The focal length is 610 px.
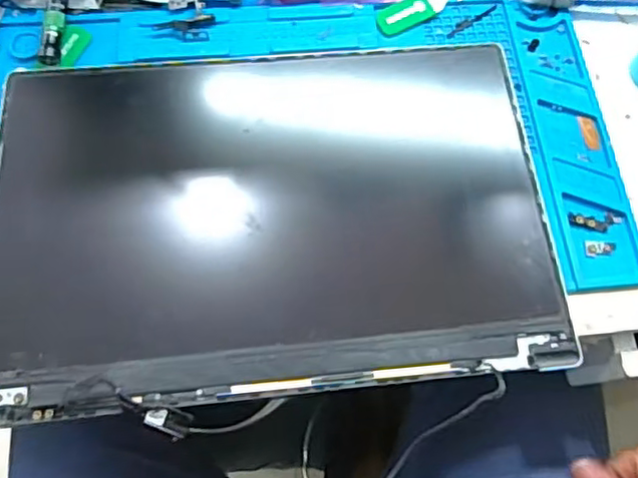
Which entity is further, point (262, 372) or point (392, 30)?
point (392, 30)

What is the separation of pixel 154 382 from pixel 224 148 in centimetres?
74.9

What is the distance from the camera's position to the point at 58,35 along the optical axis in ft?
1.383

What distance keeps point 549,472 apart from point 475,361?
0.197 metres

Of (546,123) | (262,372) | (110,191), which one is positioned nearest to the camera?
(262,372)

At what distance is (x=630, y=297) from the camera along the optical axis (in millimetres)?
394

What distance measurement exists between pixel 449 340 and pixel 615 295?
0.382 ft

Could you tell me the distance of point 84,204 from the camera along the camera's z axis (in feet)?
3.870

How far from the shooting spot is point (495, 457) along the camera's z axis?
1.695 ft

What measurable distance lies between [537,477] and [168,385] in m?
0.310

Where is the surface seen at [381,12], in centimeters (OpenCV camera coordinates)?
(4.8, -17.4, 43.9)

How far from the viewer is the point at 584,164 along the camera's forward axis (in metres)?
0.409

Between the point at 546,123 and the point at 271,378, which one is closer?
the point at 271,378

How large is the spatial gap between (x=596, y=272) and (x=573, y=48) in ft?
0.559

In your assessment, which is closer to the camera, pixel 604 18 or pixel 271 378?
pixel 271 378

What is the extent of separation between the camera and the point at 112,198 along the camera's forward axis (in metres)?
1.192

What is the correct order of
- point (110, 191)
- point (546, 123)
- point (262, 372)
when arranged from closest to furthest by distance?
point (262, 372) → point (546, 123) → point (110, 191)

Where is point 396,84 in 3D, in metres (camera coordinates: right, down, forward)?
(0.137, -0.275, 1.031)

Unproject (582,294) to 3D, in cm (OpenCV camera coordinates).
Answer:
(16.8, 3.3, 39.1)

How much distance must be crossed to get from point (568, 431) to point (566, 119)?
25.4cm

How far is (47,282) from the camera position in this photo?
1.175 metres

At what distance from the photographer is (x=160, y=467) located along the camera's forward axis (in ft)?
1.863

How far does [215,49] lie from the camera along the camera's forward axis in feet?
1.387
